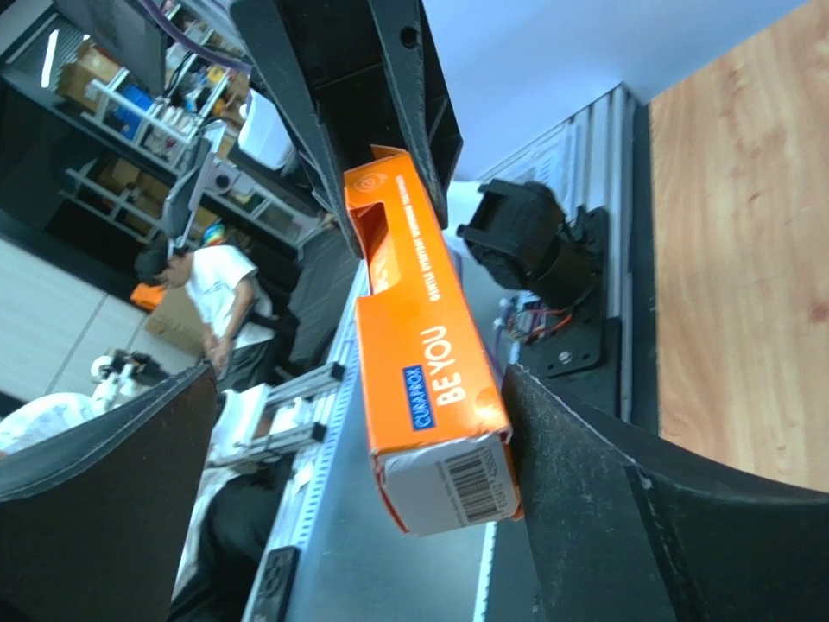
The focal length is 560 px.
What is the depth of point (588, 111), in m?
0.739
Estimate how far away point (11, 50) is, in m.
3.720
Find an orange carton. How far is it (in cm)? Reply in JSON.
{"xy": [439, 424], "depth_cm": 12.7}
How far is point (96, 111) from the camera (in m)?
3.769
